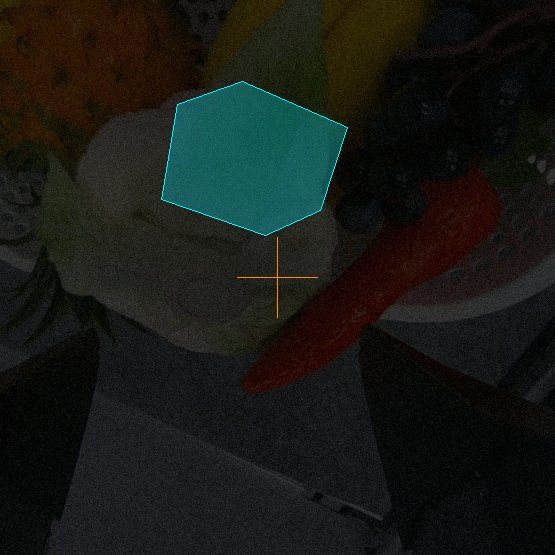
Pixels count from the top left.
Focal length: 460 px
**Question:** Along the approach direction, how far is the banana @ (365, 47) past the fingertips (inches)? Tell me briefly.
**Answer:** Looks like 3.5 in.

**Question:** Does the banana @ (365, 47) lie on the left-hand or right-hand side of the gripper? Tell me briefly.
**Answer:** Right, no doubt.

